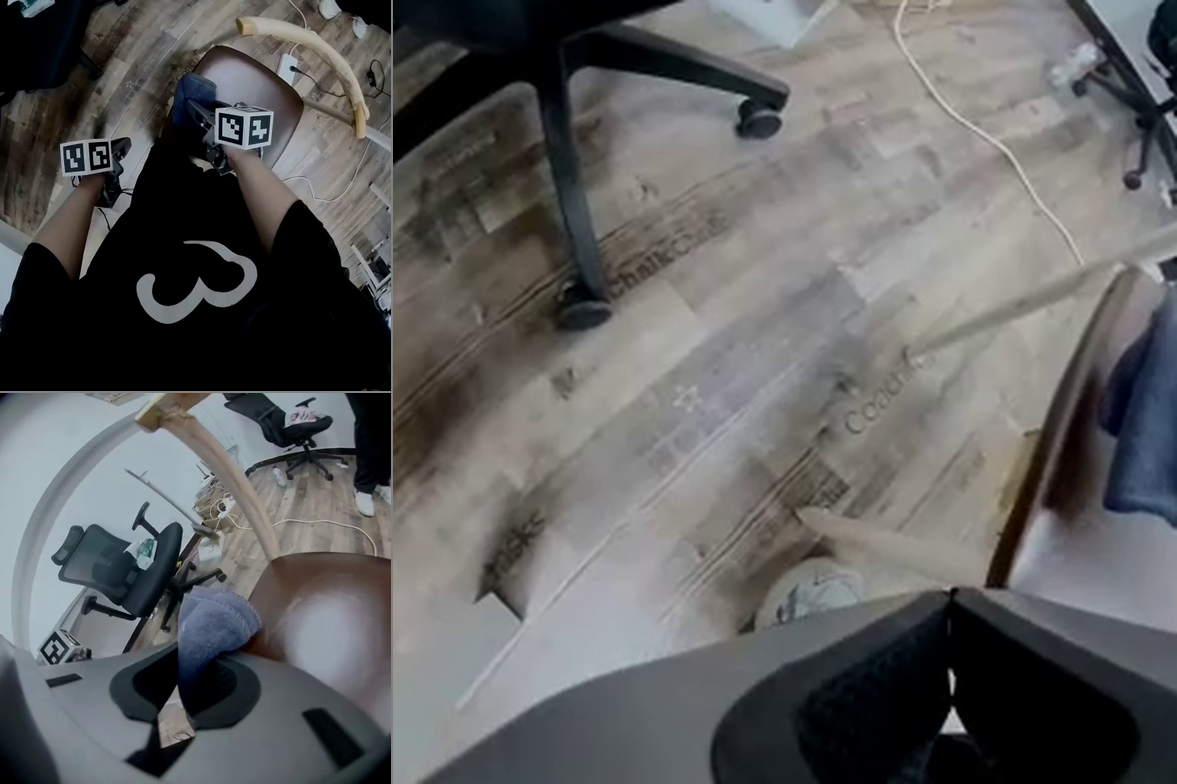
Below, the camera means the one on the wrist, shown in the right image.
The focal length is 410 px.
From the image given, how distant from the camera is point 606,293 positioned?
1.654 feet

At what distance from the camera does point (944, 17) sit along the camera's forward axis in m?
0.858

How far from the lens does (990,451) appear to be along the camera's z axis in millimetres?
678

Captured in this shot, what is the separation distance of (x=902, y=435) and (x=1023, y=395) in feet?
0.961

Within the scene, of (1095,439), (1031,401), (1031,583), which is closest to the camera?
(1031,583)

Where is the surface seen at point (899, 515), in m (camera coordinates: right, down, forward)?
(0.168, 0.192, 0.615)

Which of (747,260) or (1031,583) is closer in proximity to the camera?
(1031,583)

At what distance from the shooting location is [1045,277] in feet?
2.600

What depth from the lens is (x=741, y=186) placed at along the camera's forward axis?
0.637m

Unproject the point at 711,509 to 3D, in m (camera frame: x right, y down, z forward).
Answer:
(-0.098, 0.150, 0.558)

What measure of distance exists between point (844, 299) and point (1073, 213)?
2.484 ft

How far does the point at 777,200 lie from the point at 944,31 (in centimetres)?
76.7

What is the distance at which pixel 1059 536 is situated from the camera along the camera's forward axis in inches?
7.47

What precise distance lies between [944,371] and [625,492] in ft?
1.679

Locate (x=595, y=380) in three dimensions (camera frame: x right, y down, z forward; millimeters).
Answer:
(-239, -16, 550)

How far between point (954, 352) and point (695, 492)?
18.69 inches

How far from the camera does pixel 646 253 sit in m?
0.588

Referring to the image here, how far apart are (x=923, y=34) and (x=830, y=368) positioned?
90.5 cm

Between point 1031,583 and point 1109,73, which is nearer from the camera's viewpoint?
point 1031,583

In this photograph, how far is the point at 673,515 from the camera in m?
0.546

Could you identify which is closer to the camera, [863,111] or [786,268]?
[786,268]

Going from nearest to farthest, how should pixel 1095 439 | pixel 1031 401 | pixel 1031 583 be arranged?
pixel 1031 583, pixel 1095 439, pixel 1031 401

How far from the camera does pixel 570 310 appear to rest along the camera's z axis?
1.643 feet
